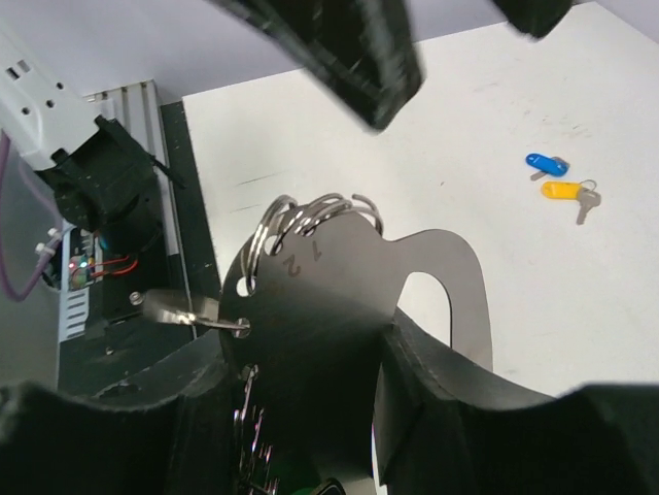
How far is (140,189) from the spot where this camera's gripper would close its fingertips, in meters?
0.33

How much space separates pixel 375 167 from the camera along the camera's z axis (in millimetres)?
550

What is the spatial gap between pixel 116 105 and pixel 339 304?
66.7cm

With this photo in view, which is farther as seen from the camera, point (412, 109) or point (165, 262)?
point (412, 109)

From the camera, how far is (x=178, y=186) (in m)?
0.55

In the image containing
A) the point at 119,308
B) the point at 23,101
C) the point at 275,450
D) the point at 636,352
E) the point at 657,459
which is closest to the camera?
the point at 657,459

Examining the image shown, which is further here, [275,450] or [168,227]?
[168,227]

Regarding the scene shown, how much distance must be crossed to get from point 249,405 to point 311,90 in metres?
0.61

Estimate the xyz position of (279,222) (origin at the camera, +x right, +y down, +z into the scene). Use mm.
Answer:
(-12, -6, 104)

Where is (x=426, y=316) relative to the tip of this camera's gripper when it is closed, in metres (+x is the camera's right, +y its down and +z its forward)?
(0.097, 0.047, 0.278)

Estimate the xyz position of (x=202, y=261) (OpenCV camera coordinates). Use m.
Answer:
(-0.138, 0.015, 0.479)

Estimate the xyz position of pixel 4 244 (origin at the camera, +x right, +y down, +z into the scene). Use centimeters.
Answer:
(-38.0, -0.3, 50.7)

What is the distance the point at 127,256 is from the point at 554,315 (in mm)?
437

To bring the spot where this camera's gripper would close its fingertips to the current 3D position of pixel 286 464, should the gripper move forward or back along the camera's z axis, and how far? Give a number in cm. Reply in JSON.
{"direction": "back", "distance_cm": 3.6}

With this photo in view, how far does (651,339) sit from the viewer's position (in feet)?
1.32

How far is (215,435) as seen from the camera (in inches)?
2.91

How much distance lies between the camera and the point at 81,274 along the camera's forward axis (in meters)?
0.47

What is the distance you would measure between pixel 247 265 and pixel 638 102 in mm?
689

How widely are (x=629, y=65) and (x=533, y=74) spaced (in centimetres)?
14.1

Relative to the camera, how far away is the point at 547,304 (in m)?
0.43

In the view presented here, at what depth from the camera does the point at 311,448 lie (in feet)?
0.38

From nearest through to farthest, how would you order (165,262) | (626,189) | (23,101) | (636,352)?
(23,101) < (636,352) < (165,262) < (626,189)

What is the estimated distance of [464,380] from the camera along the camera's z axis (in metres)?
0.08

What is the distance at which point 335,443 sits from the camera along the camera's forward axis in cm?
12.1

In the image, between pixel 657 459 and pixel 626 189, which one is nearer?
pixel 657 459

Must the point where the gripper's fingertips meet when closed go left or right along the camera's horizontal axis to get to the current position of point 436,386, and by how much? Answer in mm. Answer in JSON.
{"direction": "right", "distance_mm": 22}

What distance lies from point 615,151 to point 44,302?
67.9 centimetres
